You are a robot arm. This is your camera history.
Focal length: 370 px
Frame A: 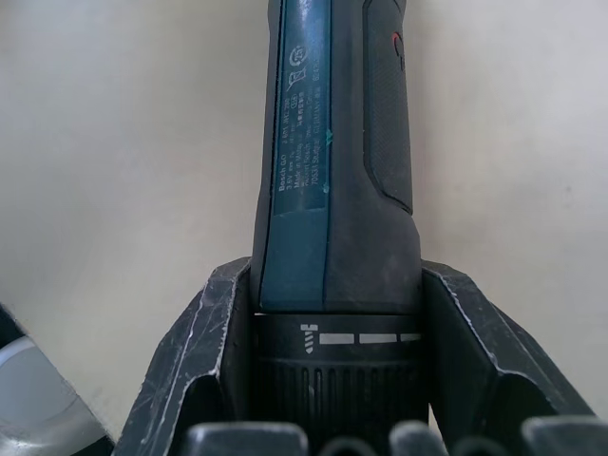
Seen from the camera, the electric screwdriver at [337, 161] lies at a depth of 7.5 cm.
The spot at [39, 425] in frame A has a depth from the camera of 25.6 cm.
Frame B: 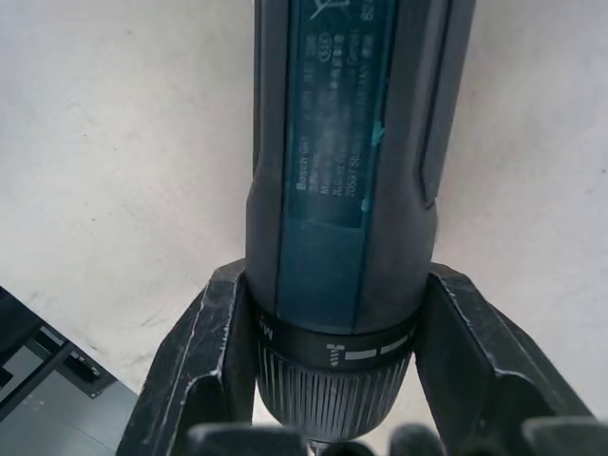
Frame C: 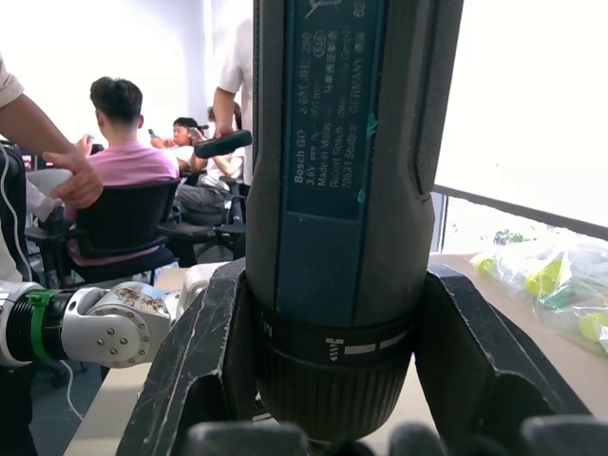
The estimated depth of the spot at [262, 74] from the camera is 6.2 cm.
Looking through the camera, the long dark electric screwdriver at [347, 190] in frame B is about 6.0 cm away.
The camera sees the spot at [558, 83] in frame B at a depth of 7.8 cm.
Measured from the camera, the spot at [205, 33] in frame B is 8.3 cm away.
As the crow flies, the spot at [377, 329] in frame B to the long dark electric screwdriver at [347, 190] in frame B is 2.7 cm.
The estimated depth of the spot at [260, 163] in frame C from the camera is 6.6 cm.
